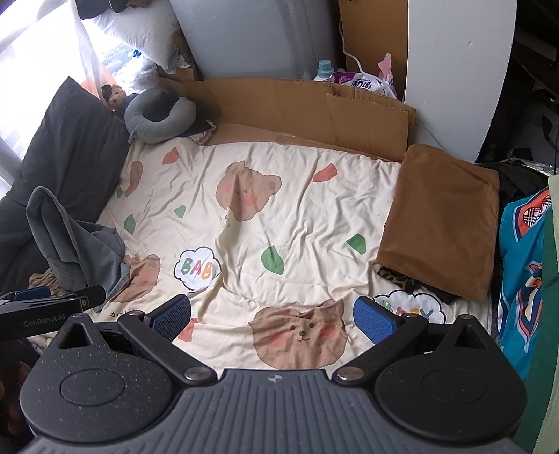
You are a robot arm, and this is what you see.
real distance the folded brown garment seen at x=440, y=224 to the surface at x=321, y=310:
31.3 centimetres
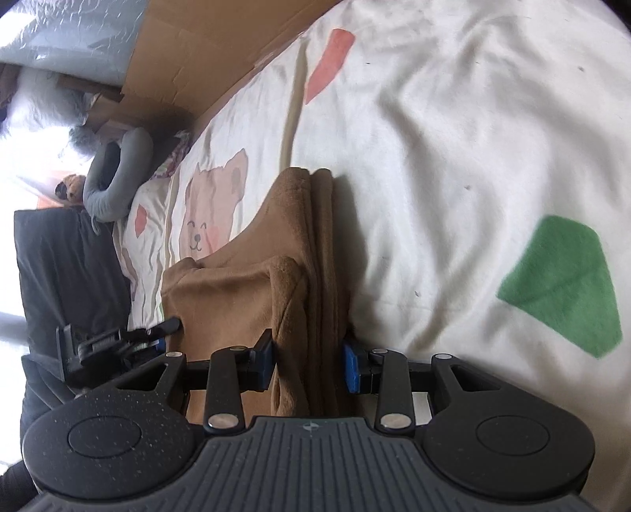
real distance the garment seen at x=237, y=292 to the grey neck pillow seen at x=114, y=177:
62.2 centimetres
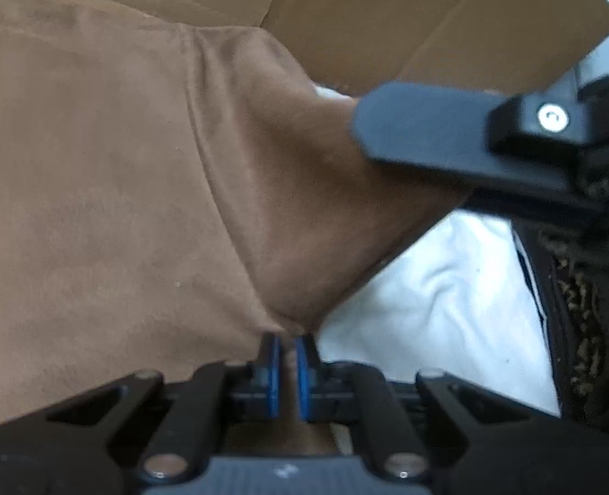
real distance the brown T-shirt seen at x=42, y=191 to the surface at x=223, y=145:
8.5 centimetres
